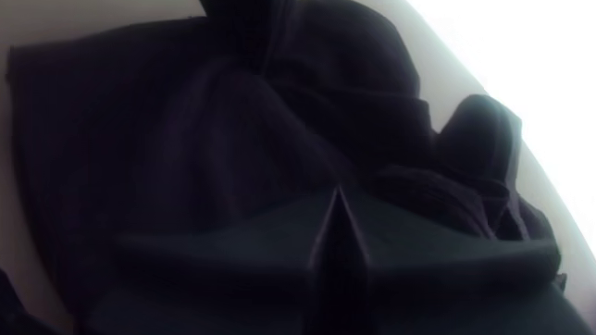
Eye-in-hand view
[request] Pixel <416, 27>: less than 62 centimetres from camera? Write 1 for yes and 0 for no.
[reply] 1
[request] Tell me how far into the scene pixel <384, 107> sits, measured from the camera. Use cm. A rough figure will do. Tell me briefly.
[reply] About 15 centimetres from the camera.
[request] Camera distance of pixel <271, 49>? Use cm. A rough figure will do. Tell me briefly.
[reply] It's about 15 centimetres away.
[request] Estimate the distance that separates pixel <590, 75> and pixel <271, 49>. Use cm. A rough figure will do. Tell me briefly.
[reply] About 46 centimetres.
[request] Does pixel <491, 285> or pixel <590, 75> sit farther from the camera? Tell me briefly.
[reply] My answer is pixel <590, 75>.
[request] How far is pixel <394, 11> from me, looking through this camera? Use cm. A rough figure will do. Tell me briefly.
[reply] 33 centimetres, roughly.
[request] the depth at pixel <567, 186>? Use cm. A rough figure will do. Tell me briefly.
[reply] I'd say 32 centimetres.
